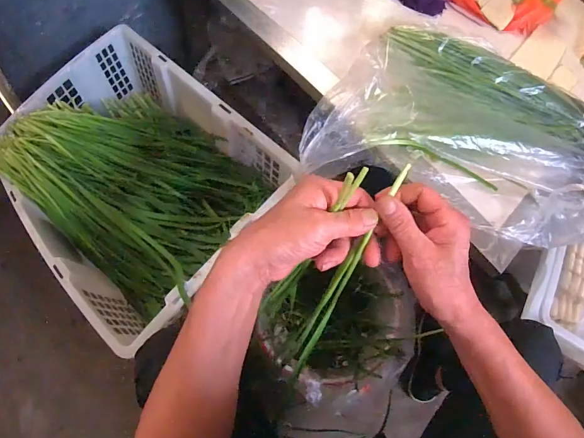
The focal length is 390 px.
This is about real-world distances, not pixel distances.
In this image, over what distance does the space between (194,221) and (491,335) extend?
42.9cm

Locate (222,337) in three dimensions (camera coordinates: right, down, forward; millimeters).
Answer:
(-59, 98, 307)

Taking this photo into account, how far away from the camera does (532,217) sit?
40.1 cm

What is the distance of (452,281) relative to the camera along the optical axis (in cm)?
30.7

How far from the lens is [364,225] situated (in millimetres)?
328

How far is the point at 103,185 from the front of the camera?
0.53 m

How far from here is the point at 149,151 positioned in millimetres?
569

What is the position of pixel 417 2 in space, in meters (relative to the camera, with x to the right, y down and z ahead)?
(0.207, -0.371, 0.562)

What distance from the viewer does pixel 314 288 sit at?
1.887 feet

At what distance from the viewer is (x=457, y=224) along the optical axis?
12.08 inches

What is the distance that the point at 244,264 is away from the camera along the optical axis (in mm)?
299

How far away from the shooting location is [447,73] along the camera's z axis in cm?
47.3

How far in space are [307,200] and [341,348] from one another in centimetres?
42.1

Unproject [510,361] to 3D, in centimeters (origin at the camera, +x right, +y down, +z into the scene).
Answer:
(19.0, 13.4, 29.0)
